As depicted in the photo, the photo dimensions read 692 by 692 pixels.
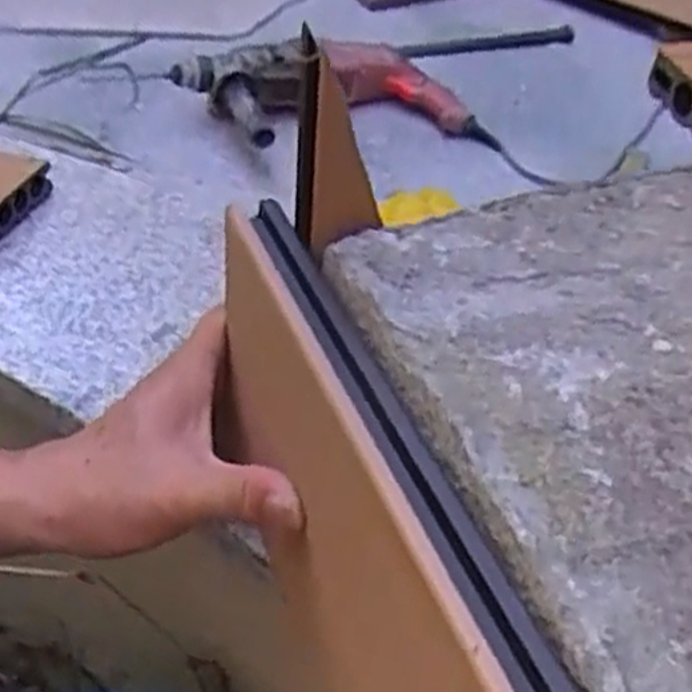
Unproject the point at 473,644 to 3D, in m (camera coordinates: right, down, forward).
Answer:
(0.034, 0.080, 0.279)

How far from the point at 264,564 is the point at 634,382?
0.215 metres

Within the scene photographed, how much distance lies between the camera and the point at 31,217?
0.676m

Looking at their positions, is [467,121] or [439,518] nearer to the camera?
[439,518]

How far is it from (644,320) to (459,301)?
65 mm

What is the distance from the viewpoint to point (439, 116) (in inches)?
58.04

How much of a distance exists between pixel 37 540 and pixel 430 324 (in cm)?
20.1

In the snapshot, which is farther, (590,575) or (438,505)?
(438,505)

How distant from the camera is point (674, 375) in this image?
0.354 m

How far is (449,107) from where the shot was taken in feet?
4.853

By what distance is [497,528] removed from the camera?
12.21 inches

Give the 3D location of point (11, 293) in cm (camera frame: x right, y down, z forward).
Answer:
(-20.4, -3.2, 61.5)

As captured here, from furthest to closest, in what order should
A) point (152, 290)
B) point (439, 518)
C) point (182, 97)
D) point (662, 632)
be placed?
1. point (182, 97)
2. point (152, 290)
3. point (439, 518)
4. point (662, 632)

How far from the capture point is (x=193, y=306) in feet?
2.034

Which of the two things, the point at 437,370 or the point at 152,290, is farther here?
the point at 152,290

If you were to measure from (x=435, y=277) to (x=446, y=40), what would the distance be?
4.958 ft

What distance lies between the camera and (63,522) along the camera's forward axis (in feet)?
1.425

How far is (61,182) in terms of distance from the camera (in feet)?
2.301

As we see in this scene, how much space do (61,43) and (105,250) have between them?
1.097 metres

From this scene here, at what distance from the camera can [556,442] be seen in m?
0.324

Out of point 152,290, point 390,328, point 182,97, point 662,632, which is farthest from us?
point 182,97

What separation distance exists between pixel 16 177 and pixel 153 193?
0.305 feet

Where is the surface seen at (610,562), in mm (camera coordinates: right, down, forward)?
(73, 60, 294)
